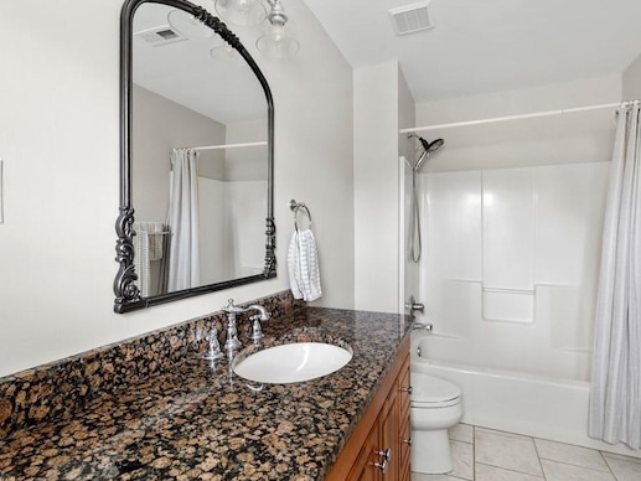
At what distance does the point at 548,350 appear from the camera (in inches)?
104

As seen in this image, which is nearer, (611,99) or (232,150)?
(232,150)

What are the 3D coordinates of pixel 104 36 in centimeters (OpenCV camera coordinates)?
(-49, -47, 83)

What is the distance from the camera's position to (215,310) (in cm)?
116

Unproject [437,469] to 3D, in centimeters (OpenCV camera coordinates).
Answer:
(64, 125, 189)

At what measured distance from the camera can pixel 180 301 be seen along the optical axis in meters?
1.02

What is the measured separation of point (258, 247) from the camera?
141 cm

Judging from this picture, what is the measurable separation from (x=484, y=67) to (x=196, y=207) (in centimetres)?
233

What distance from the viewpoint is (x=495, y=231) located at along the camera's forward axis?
2.80 m

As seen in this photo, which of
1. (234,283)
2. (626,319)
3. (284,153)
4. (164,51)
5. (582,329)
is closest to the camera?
(164,51)

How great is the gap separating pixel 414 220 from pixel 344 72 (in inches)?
48.0

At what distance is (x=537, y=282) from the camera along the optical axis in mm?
2679

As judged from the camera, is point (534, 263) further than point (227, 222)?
Yes

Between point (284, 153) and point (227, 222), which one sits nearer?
point (227, 222)

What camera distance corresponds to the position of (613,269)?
6.46 feet

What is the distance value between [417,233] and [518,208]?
0.80 m

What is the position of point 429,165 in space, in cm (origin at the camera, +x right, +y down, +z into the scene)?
(96, -66, 309)

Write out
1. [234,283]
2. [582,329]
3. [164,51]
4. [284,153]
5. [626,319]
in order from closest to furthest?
1. [164,51]
2. [234,283]
3. [284,153]
4. [626,319]
5. [582,329]

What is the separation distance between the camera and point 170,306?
0.99 metres

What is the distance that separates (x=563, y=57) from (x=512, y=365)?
2244 millimetres

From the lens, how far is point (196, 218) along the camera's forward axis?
3.64 ft

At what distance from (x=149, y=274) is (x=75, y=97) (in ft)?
1.40

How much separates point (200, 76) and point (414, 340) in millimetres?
2411
